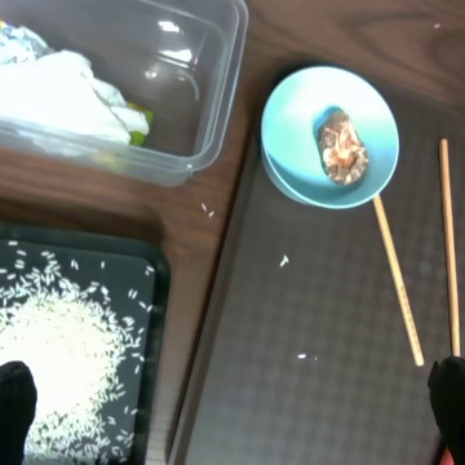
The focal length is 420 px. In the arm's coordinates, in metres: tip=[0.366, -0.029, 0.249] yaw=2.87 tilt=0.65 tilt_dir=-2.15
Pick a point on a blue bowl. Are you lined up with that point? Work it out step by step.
Blue bowl: pixel (322, 89)
Where the gripper would land if lowered straight down: (160, 322)
Offset right in the picture ≈ 0.133 m
Offset up in the picture ≈ 0.205 m
Picture right, in the arm's axes = (cos(yaw), sin(yaw)) = (cos(2.87), sin(2.87)) = (-0.963, 0.268)
Picture up, in the arm's axes = (-sin(yaw), cos(yaw)) = (-0.268, -0.963)
Move = offset right · picture right + offset up · picture up = 0.133 · (-0.963, 0.268) + 0.205 · (-0.268, -0.963) = (-0.183, -0.162) m
Target = tip + move = (0.366, -0.029) + (-0.183, -0.162) = (0.183, -0.191) m
Length of the move = √((-0.183)² + (-0.162)²) = 0.244 m
Lined up (within 0.02 m)? 0.244 ≥ 0.02, so no
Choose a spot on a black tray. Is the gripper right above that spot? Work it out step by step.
Black tray: pixel (306, 394)
Where the gripper would land if lowered straight down: (160, 322)
Offset right in the picture ≈ 0.126 m
Offset up in the picture ≈ -0.060 m
Picture right, in the arm's axes = (cos(yaw), sin(yaw)) = (cos(2.87), sin(2.87)) = (-0.963, 0.268)
Picture up, in the arm's axes = (-sin(yaw), cos(yaw)) = (-0.268, -0.963)
Move = offset right · picture right + offset up · picture up = 0.126 · (-0.963, 0.268) + (-0.060) · (-0.268, -0.963) = (-0.105, 0.092) m
Target = tip + move = (0.366, -0.029) + (-0.105, 0.092) = (0.261, 0.063) m
Length of the move = √((-0.105)² + 0.092²) = 0.140 m
Lined up (within 0.02 m)? 0.140 ≥ 0.02, so no
